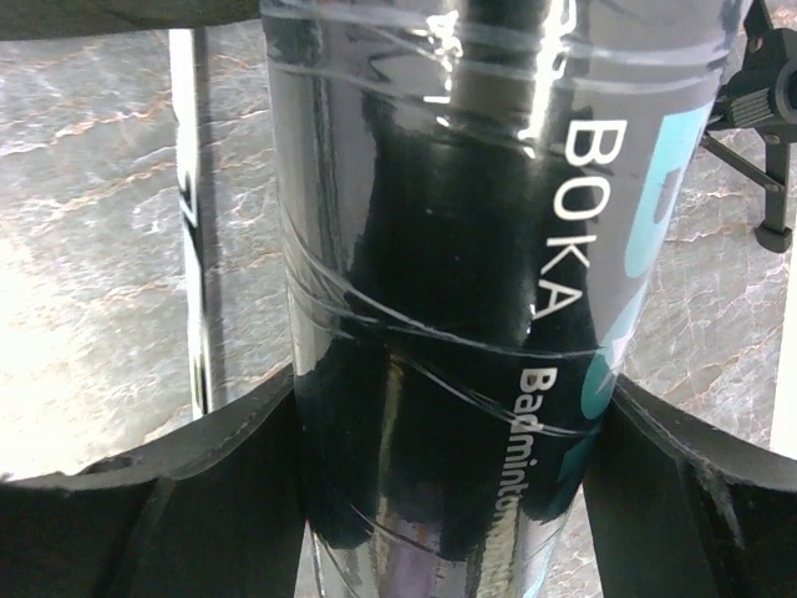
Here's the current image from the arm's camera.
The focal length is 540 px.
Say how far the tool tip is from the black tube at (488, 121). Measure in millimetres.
93

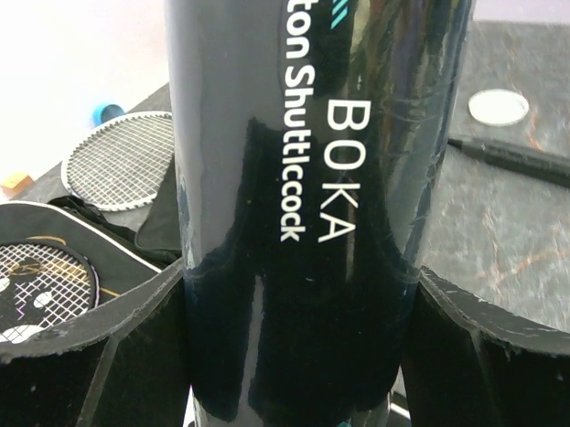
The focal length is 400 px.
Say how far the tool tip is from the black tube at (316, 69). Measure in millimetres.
93

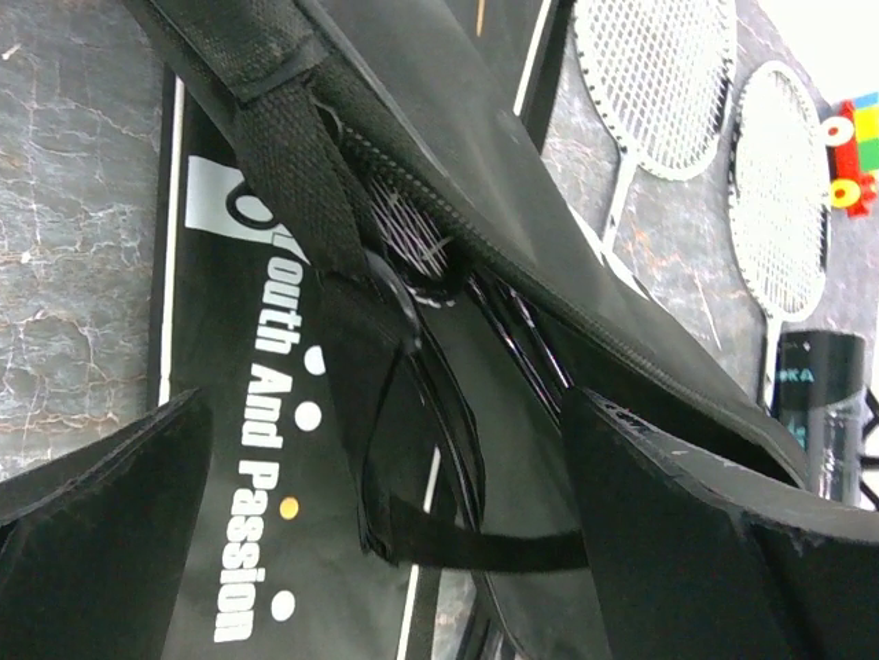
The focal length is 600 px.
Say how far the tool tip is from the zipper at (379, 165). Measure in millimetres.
65

